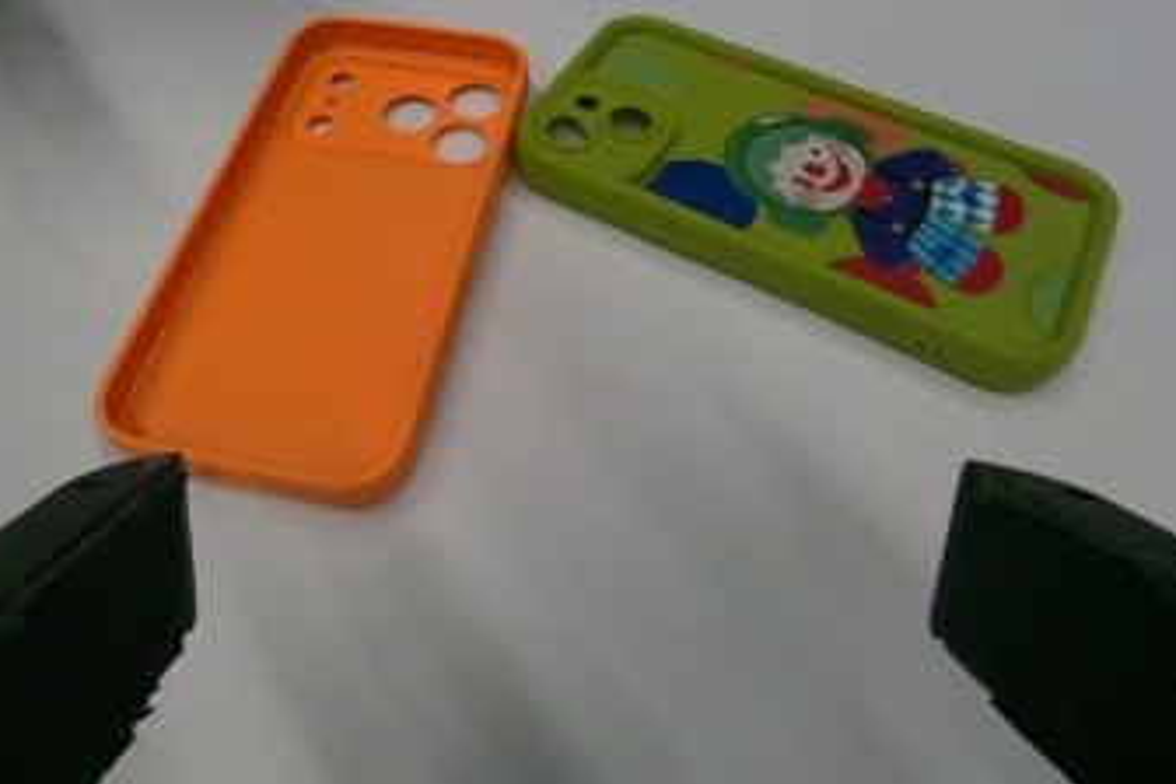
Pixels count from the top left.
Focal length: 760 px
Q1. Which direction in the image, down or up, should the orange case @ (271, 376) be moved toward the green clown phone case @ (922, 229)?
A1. up

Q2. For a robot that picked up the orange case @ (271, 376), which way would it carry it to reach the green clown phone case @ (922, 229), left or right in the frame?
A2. right

